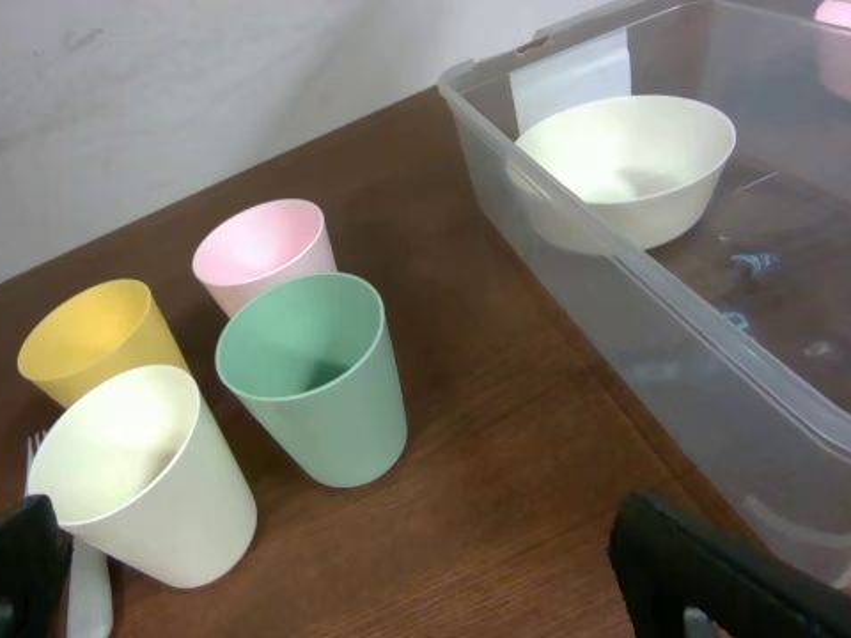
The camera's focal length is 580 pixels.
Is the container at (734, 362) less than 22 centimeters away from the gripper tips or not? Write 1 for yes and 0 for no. 1
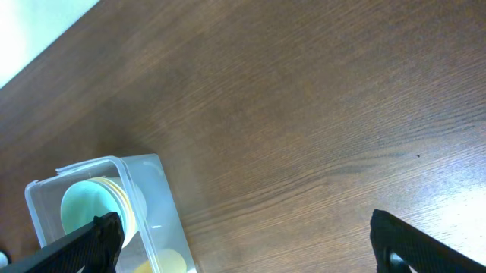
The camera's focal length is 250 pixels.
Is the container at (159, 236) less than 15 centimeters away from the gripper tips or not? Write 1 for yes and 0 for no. 0
